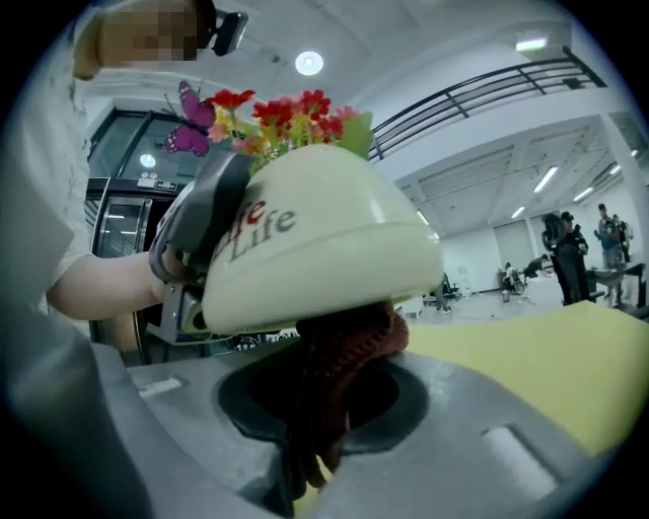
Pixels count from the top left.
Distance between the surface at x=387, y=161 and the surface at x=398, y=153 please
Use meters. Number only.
0.195

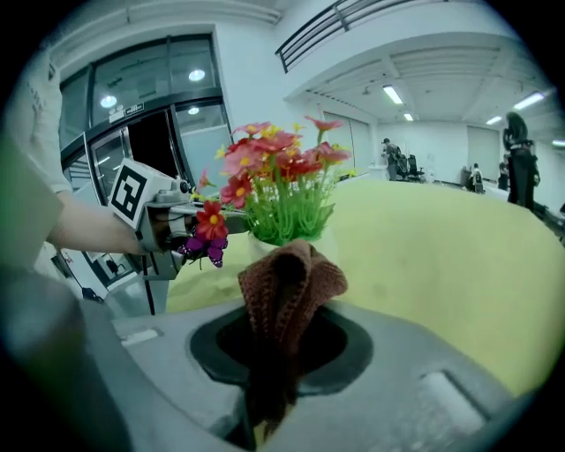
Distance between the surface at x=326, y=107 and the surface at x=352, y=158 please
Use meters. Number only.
1.988

